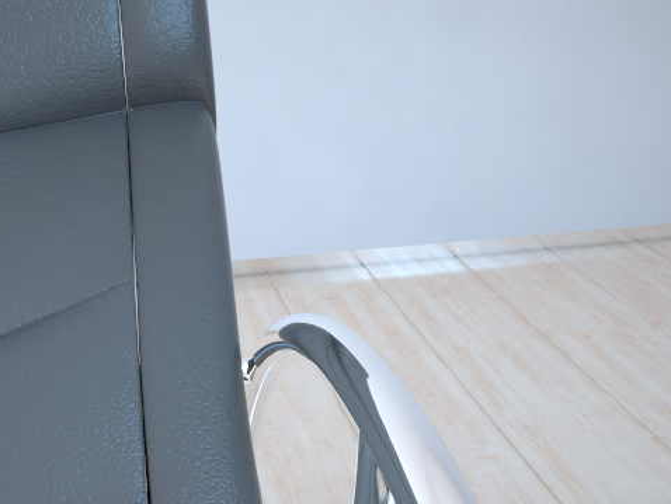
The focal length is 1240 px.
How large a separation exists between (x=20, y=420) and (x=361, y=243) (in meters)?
2.34

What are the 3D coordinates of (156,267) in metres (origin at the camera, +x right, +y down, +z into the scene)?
(-0.14, 0.01, 0.97)

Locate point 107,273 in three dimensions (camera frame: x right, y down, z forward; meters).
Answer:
(-0.18, 0.02, 0.97)

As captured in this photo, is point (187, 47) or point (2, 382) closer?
point (2, 382)

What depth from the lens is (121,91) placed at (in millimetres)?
1139

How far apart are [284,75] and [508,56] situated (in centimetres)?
57

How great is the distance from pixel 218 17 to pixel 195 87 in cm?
188

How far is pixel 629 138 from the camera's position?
3277 mm

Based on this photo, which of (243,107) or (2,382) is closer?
(2,382)

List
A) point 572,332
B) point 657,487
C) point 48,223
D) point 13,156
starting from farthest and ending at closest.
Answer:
1. point 572,332
2. point 657,487
3. point 13,156
4. point 48,223

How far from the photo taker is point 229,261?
1.00 m

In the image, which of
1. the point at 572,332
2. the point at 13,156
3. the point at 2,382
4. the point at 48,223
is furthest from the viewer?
the point at 572,332

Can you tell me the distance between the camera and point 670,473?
6.60 ft

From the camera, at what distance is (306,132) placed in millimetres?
3096

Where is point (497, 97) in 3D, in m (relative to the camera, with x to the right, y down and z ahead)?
(0.41, -0.38, 3.18)

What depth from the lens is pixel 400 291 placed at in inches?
118

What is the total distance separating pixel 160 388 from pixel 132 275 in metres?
0.12

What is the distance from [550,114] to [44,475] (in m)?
2.53

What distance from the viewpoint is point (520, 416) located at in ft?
7.39

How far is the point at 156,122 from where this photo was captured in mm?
1125

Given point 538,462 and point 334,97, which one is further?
point 334,97

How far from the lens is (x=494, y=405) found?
2.31 m

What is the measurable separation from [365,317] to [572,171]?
796 millimetres
